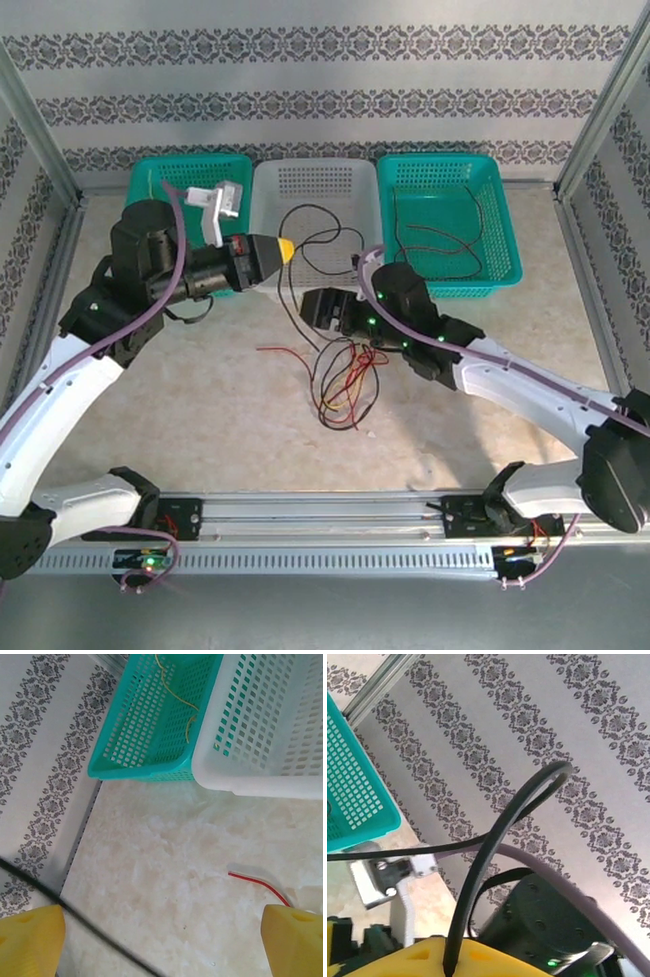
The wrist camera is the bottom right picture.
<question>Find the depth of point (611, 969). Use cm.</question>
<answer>28.3 centimetres</answer>
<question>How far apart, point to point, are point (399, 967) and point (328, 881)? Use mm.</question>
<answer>519 millimetres</answer>
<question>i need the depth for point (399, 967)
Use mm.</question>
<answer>70 millimetres</answer>
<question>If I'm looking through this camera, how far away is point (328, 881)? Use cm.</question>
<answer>52.3 centimetres</answer>
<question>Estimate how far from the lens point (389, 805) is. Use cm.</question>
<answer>59.3 centimetres</answer>
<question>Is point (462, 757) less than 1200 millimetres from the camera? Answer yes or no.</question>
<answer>Yes</answer>
